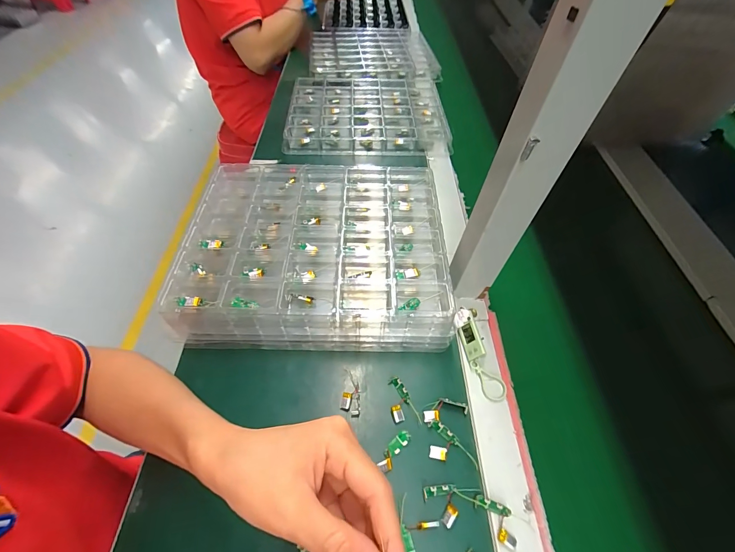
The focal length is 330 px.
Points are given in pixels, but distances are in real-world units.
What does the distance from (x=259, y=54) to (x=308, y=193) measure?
1.772 ft

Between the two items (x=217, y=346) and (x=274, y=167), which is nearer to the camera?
(x=217, y=346)

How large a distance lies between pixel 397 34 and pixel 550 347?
934mm

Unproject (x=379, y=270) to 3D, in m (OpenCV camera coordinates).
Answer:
(0.014, -0.006, 0.387)

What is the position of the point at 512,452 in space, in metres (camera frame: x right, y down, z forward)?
(0.136, 0.166, 0.313)

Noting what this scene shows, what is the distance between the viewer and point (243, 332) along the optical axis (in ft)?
1.11

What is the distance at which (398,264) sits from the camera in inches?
15.14

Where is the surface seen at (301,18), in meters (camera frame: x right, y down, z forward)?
(-0.164, -0.633, 0.822)

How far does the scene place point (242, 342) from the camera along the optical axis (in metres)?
0.35

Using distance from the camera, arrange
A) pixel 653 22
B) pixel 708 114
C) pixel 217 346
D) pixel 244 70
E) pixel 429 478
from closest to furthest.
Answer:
pixel 653 22 < pixel 429 478 < pixel 217 346 < pixel 708 114 < pixel 244 70

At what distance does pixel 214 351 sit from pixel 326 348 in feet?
0.40

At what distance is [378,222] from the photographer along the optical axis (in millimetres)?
425

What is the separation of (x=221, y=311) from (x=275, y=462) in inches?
7.07

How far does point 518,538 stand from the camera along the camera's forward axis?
27.3cm

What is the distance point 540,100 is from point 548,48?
3.0cm

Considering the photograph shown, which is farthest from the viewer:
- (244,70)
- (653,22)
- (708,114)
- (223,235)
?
(244,70)

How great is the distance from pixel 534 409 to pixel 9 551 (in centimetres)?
100.9

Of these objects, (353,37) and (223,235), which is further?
(353,37)

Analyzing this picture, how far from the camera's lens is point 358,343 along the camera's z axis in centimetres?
36.7

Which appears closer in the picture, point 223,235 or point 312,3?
point 223,235

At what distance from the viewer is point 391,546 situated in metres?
0.17

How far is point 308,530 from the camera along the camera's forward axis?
16.7 centimetres

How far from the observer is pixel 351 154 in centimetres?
58.0
